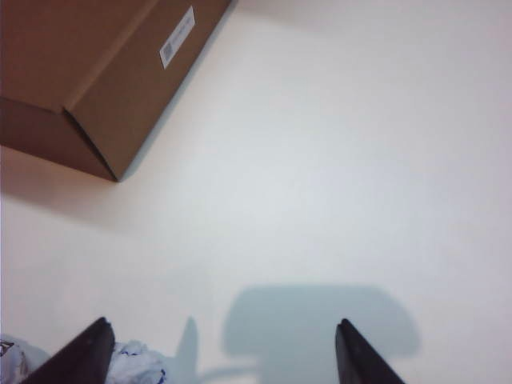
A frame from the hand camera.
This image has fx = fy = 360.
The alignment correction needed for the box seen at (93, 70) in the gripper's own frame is 67 mm to the left and 43 mm up.
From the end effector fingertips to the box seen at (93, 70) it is 129 mm.
